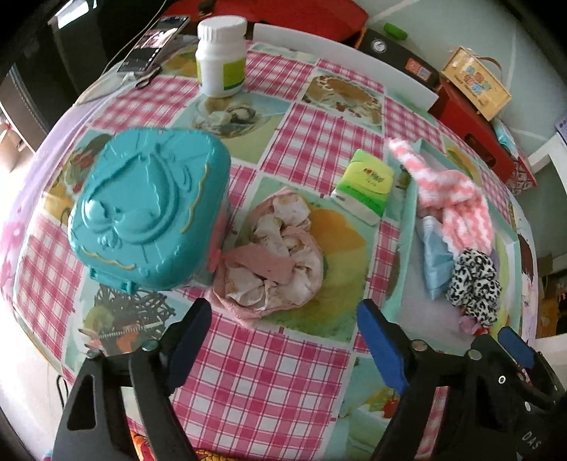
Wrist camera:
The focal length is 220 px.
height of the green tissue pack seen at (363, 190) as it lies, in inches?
I'd say 0.9 inches.

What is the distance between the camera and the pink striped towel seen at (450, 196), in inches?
It's roughly 6.8 inches from the lens.

